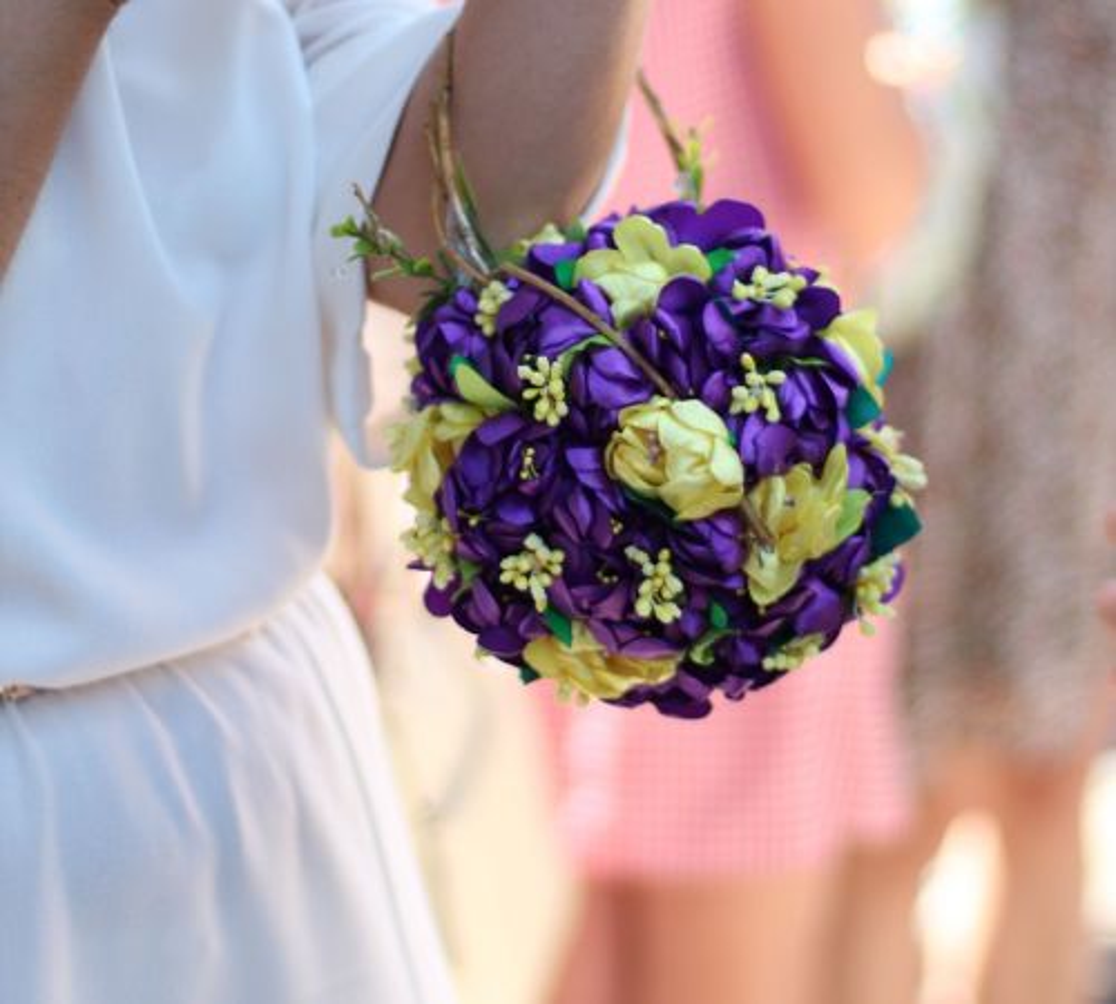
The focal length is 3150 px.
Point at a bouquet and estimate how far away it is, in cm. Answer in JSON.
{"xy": [646, 445], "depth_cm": 122.9}
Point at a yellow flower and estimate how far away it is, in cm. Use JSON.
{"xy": [800, 523], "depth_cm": 124.5}
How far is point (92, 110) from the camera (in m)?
1.312
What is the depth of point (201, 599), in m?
1.344
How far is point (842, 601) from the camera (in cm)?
128.4
